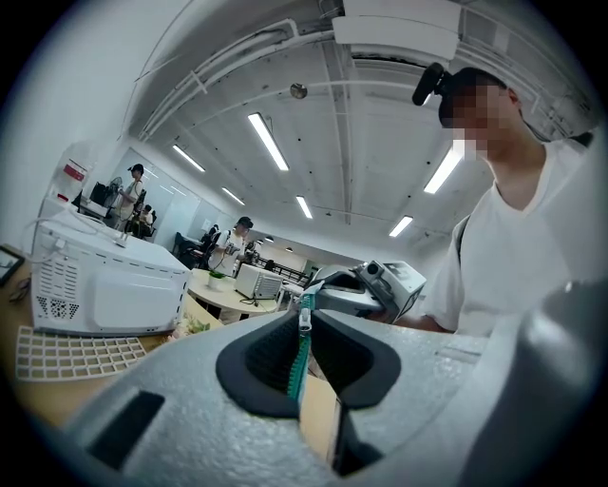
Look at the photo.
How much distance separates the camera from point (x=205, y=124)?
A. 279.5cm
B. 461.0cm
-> A.
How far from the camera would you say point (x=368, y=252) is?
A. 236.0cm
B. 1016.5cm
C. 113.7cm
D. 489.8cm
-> D.
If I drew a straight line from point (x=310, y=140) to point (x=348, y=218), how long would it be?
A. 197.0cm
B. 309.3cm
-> B.
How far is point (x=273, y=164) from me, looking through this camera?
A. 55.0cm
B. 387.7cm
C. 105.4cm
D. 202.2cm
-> B.
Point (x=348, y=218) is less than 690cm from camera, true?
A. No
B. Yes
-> B.
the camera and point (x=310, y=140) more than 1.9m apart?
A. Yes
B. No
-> A.
